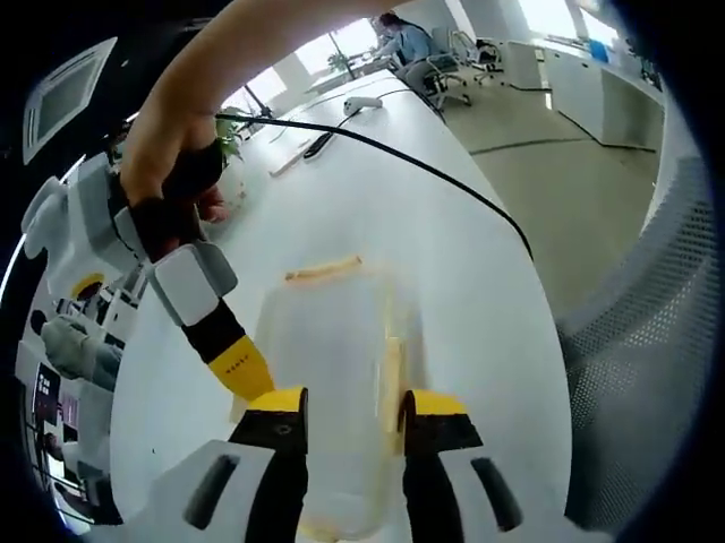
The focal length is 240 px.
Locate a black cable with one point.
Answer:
[431, 170]

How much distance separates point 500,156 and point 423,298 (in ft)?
5.788

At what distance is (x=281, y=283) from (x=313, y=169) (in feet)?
0.958

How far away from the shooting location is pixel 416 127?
0.399m

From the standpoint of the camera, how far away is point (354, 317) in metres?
0.226

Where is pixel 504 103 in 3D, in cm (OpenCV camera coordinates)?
(160.5, -195.5, 173.4)

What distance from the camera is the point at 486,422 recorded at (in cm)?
13.0

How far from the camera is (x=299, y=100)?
3.452 m

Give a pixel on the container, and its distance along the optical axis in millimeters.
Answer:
(329,373), 205 millimeters

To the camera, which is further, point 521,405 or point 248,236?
point 248,236

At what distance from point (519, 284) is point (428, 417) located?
5.95 inches

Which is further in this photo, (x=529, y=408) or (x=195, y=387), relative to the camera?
(x=195, y=387)

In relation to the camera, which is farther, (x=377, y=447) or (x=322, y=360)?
(x=322, y=360)

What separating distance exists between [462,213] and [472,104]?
280.6 centimetres

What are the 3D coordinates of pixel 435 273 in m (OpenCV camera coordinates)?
(0.070, -0.006, 0.215)

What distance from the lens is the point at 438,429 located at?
72 mm

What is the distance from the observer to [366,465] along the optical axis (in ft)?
0.477

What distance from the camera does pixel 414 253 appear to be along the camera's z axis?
23.7 centimetres

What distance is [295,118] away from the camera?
1029mm
